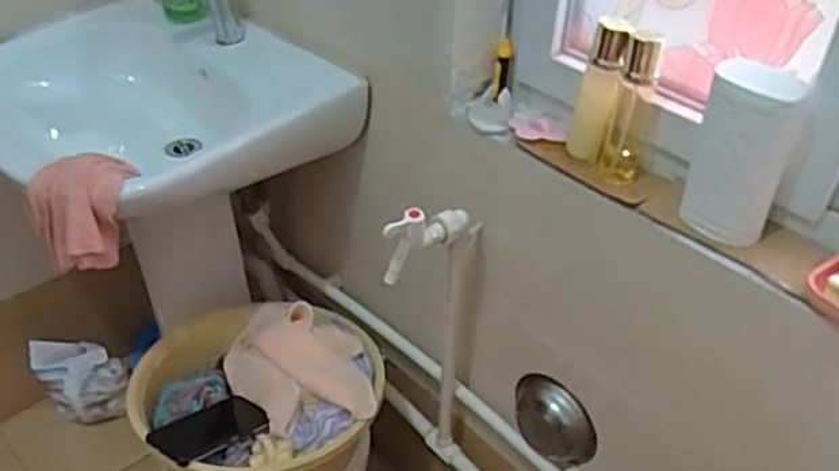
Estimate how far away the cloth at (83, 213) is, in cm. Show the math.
Opposite edges: (83, 153), (83, 270)
Real span ≈ 14.5 cm
Span in pixels = 270 − 153 = 117 px
Focal length ≈ 770 px
Distance = focal length × real span ÷ span in pixels = 770 × 14.5 ÷ 117 = 95.4 cm
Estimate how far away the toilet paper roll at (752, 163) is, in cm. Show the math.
Opposite edges: (769, 66), (721, 242)
Real span ≈ 18.9 cm
Span in pixels = √((769 − 721)² + (242 − 66)²) = 182 px
Distance = focal length × real span ÷ span in pixels = 770 × 18.9 ÷ 182 = 80.0 cm
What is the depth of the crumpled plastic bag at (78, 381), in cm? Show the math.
Opposite edges: (30, 368), (127, 368)
Real span ≈ 19.4 cm
Span in pixels = 127 − 30 = 97 px
Distance = focal length × real span ÷ span in pixels = 770 × 19.4 ÷ 97 = 154.0 cm
